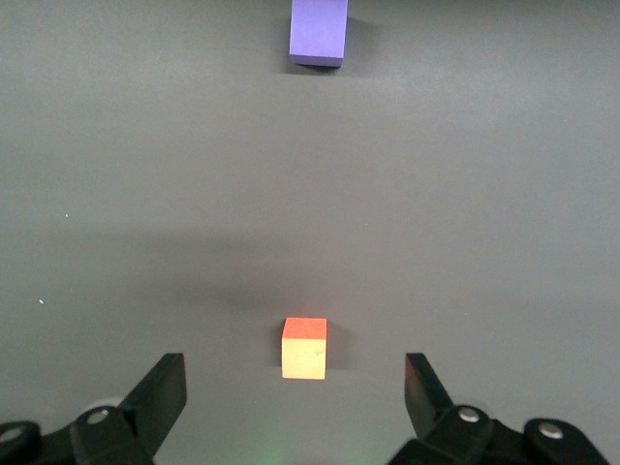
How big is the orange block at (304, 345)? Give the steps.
True span ≈ 8.3 cm
Endpoints: (303, 378), (305, 318)
Span in pixels = √((305 − 303)² + (378 − 318)²) = 60 px
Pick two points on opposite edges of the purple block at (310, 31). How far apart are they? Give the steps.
True span ≈ 6.0 cm
Endpoints: (291, 30), (345, 33)
Span in pixels = √((345 − 291)² + (33 − 30)²) = 54 px
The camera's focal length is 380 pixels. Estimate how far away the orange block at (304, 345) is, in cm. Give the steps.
Depth = focal length × true span ÷ span in pixels = 380 × 8.3 ÷ 60 = 52.6 cm
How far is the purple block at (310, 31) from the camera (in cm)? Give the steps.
Depth = focal length × true span ÷ span in pixels = 380 × 6.0 ÷ 54 = 42.2 cm
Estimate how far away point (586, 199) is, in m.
0.50
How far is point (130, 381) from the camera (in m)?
0.60
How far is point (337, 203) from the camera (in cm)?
51.9
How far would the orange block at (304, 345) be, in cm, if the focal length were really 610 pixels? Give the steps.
Depth = focal length × true span ÷ span in pixels = 610 × 8.3 ÷ 60 = 84.4 cm
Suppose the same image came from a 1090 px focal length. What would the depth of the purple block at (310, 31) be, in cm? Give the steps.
Depth = focal length × true span ÷ span in pixels = 1090 × 6.0 ÷ 54 = 121.1 cm
